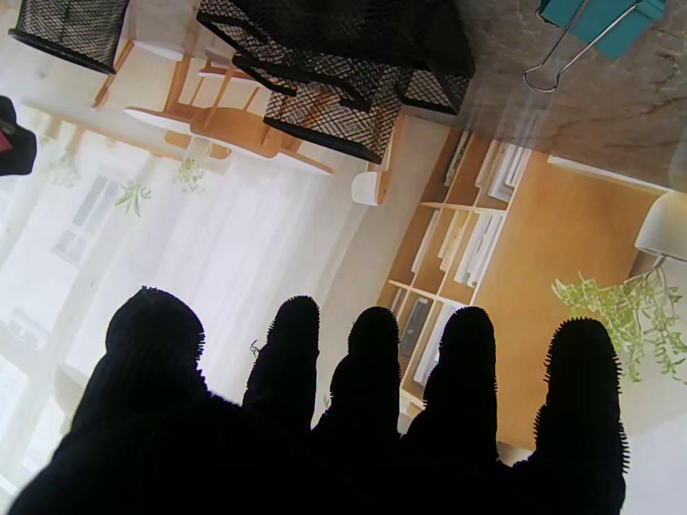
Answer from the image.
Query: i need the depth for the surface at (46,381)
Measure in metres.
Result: Its depth is about 0.619 metres.
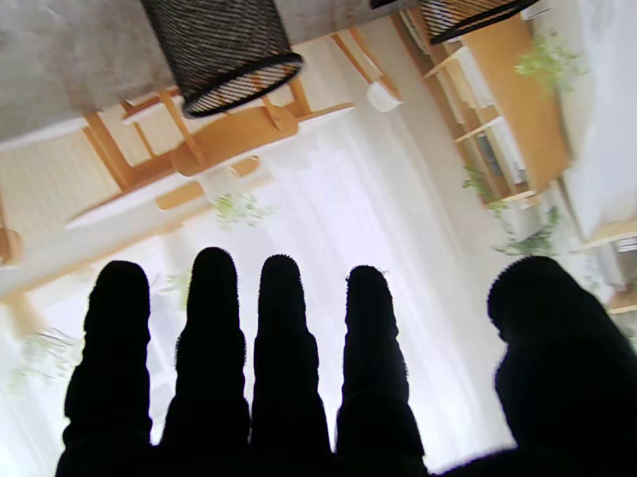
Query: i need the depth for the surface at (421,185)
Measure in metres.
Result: Its depth is about 0.550 metres.
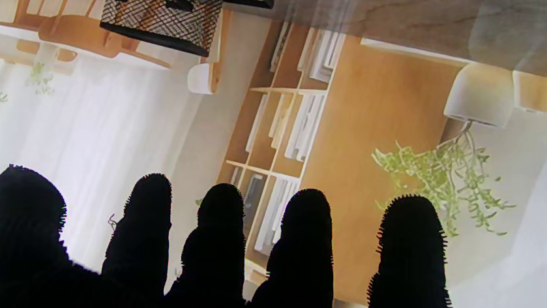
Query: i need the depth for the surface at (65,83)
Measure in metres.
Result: Its depth is about 0.534 metres.
